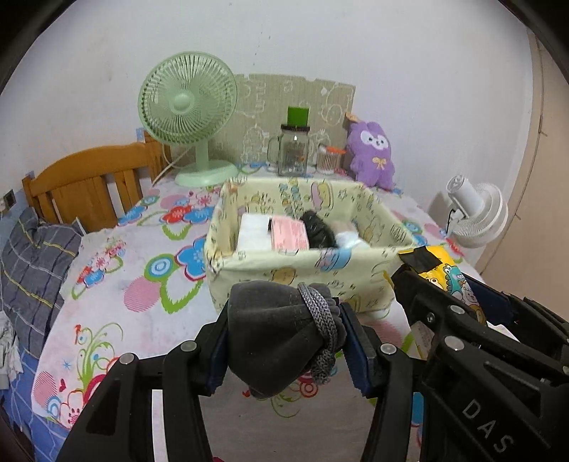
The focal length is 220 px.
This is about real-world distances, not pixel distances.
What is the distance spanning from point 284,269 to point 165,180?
0.530 metres

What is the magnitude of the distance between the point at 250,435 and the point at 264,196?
272mm

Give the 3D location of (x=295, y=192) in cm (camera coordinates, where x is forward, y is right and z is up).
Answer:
(29.0, 1.2, 7.5)

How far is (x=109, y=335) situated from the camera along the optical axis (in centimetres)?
17.6

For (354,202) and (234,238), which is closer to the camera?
(234,238)

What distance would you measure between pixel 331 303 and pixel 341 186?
0.234 meters

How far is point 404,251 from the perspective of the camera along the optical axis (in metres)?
0.120

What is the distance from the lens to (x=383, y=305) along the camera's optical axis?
22.8cm

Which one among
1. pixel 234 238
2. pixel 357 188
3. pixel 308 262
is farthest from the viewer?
pixel 357 188

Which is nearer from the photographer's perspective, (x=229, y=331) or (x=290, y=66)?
(x=229, y=331)

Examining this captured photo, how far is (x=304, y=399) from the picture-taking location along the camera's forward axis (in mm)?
161

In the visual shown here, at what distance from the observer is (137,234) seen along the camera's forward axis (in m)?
0.325

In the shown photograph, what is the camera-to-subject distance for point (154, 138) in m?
0.374

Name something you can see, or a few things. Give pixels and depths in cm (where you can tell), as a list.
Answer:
- rough braided cord (322, 327)
- headboard (89, 178)
- soft grey cloth pouch (274, 338): 8.6 cm
- jar (293, 153): 50.0 cm

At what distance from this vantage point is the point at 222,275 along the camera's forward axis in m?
0.158

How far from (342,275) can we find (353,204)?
16.2 cm

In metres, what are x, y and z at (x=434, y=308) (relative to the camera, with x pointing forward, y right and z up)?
(0.076, 0.064, -0.026)

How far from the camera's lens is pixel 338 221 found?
0.302m
